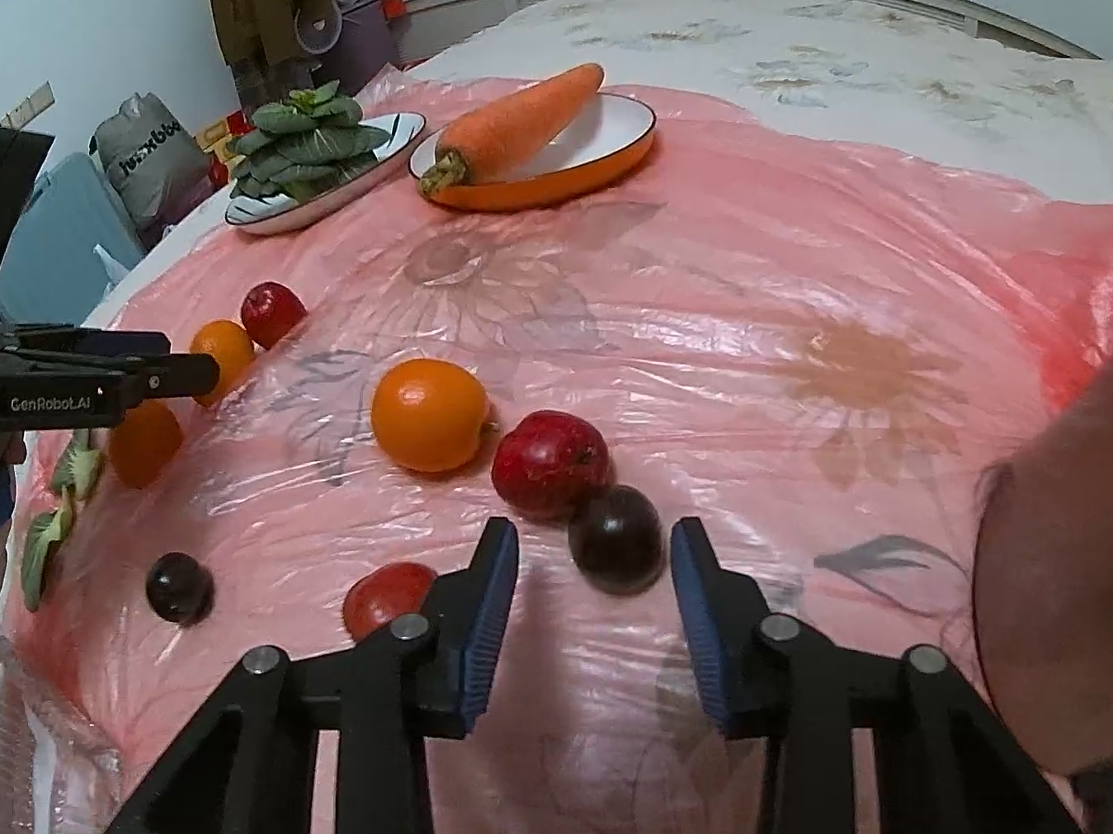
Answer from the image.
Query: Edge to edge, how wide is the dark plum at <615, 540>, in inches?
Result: Looks like 1.0 inches.
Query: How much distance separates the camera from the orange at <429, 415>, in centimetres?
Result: Depth: 15.4 centimetres.
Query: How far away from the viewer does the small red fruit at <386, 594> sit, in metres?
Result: 0.115 metres or so.
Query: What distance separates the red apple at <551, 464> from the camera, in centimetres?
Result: Roughly 13.9 centimetres.
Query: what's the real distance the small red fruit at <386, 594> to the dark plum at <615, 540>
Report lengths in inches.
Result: About 2.4 inches apart.
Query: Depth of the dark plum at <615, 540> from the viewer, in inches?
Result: About 5.0 inches.
